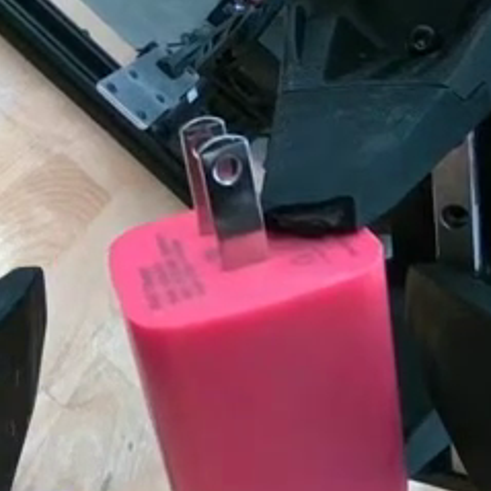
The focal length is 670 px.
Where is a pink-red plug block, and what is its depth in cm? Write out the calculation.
Position in the image: (263, 342)
Endpoints: (145, 385), (392, 360)
Span in the image = √((392 − 145)² + (385 − 360)²) = 248 px
Actual span ≈ 3.2 cm
Distance from the camera = focal length × actual span ÷ span in the image = 670 × 3.2 ÷ 248 = 8.6 cm
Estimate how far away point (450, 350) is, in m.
0.092
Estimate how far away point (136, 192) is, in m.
0.472
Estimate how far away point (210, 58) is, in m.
0.502
